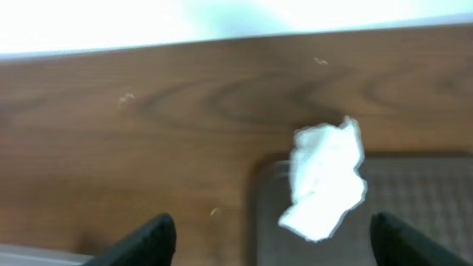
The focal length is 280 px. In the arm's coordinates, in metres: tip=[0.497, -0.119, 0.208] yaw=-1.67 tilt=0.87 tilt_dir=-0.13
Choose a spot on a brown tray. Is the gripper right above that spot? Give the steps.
Brown tray: at (453, 195)
Spot straight below the gripper: (264, 243)
Offset right in the image ~ 0.211 m
Offset up in the image ~ 0.051 m
Image right, in the arm's axes = (cos(yaw), sin(yaw)) = (cos(-1.67), sin(-1.67)) = (-0.099, -0.995)
Image up, in the arm's axes = (-sin(yaw), cos(yaw)) = (0.995, -0.099)
Move = offset right * image right + offset up * image up = 0.211 * (-0.099, -0.995) + 0.051 * (0.995, -0.099) = (0.030, -0.215) m
Goal = tip + move = (0.497, -0.119) + (0.030, -0.215) = (0.527, -0.334) m
Distance to move = sqrt(0.030**2 + (-0.215)**2) = 0.217 m
Lined up (within 0.02 m)? 0.217 >= 0.02, so no
